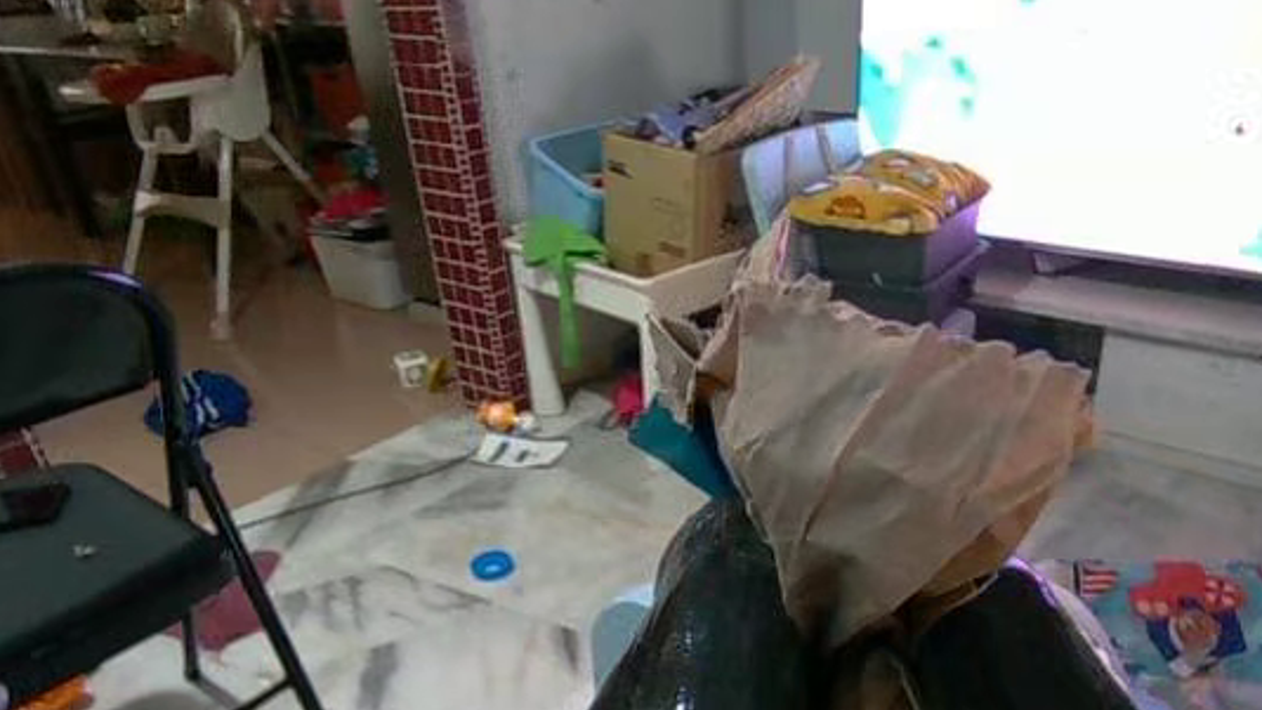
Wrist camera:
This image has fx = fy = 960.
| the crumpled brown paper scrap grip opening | 1 inch |
